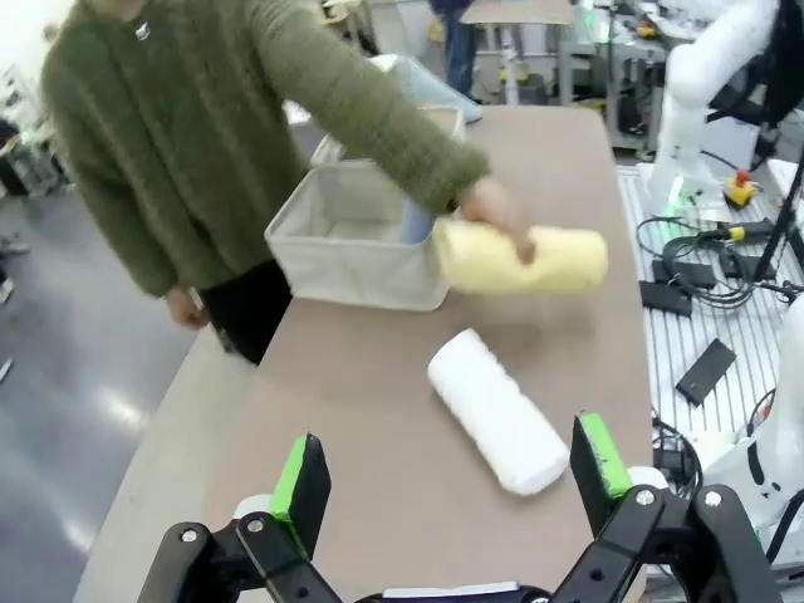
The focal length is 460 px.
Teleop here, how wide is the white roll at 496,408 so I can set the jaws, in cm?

Just about 8.2 cm.

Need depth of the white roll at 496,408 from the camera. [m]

The camera is 0.521 m from the white roll at 496,408.

